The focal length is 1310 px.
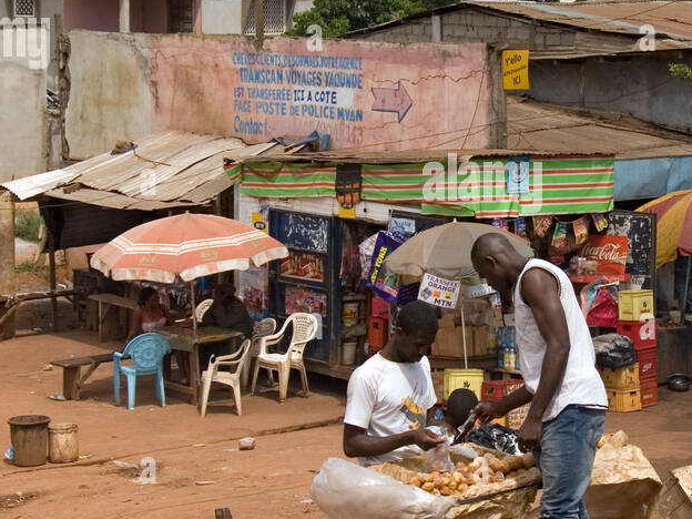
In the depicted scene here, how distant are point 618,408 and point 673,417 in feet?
2.14

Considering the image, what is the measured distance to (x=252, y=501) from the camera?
11704 mm

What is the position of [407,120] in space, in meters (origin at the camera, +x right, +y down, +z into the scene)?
(0.75, -1.70, 16.04)

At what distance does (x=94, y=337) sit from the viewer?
20.0 metres

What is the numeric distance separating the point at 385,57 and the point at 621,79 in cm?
513

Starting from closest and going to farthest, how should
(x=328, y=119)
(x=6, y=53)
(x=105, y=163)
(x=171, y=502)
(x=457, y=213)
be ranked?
(x=171, y=502) < (x=457, y=213) < (x=328, y=119) < (x=105, y=163) < (x=6, y=53)

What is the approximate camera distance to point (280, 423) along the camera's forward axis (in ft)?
49.3

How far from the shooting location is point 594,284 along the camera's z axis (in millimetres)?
14771

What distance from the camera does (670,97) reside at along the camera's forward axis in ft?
62.5

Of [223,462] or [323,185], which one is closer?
[223,462]

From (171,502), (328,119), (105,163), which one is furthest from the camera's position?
(105,163)

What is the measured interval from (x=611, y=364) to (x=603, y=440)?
7.54 meters

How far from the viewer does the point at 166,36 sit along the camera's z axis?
2014 cm

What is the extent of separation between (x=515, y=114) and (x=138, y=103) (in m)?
6.06

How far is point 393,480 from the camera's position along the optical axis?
581cm

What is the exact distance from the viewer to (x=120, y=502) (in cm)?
1204

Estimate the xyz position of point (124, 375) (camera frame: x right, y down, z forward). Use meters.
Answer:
(-2.69, 1.42, 16.51)

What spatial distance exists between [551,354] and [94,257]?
10641mm

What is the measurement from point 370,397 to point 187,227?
29.7 ft

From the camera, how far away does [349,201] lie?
15671mm

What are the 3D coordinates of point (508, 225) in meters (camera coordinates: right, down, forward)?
(1.83, -0.38, 14.69)

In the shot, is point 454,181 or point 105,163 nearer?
point 454,181

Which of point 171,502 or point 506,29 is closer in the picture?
point 171,502
